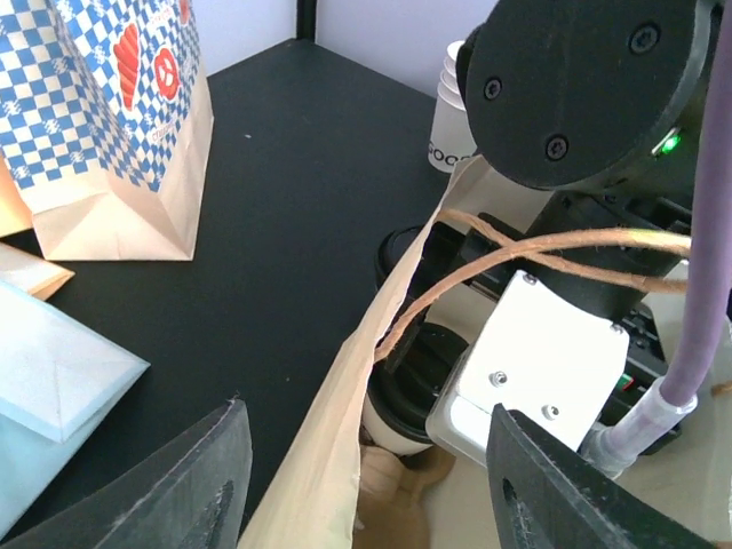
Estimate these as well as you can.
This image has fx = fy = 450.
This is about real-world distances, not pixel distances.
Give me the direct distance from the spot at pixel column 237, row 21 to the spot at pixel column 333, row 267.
Around 20.5 in.

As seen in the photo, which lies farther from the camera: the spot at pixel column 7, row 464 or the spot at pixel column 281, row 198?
The spot at pixel column 281, row 198.

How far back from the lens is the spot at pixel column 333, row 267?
Around 20.7 in.

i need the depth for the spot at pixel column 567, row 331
Around 6.6 in.

